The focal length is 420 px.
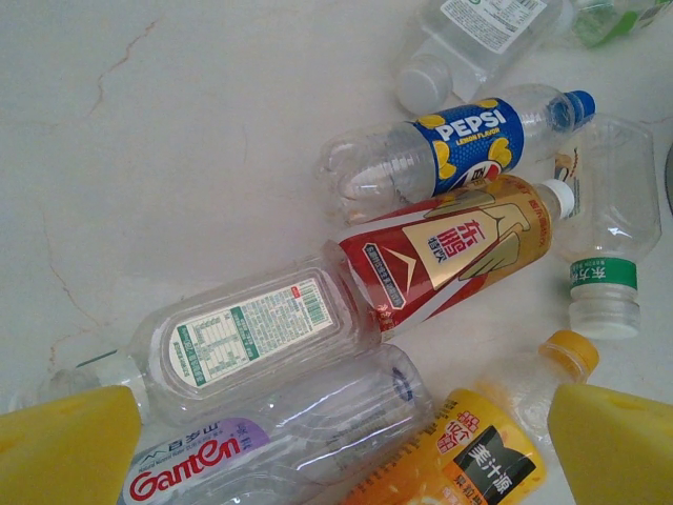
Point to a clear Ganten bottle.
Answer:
(284,442)

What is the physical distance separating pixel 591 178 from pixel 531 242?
0.09 meters

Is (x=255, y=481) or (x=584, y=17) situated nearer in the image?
(x=255, y=481)

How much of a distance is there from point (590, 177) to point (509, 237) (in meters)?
0.11

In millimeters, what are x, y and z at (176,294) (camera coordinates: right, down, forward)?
(-99, 26, 255)

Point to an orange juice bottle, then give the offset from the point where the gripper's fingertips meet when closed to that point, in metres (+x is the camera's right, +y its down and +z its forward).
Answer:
(463, 458), offset (0.061, 0.067, 0.109)

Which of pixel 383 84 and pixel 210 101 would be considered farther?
pixel 383 84

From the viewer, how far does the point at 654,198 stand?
29.4 centimetres

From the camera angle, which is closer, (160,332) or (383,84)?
(160,332)

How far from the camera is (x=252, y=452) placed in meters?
0.19

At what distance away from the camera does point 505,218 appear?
242mm

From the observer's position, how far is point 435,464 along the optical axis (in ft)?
0.67

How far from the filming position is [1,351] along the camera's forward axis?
0.23 meters

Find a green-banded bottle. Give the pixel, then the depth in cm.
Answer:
(605, 253), 28.0 cm

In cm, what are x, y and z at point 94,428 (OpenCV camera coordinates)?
(-4.7, 3.4, 7.9)

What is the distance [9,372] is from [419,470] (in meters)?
0.22

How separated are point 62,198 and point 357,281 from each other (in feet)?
0.64

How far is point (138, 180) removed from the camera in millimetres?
273

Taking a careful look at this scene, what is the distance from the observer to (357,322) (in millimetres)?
212

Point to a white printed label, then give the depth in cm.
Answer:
(252, 337), 19.7 cm

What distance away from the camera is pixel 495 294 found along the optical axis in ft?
0.98

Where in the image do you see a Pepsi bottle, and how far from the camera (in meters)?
(463,137), 0.262 meters
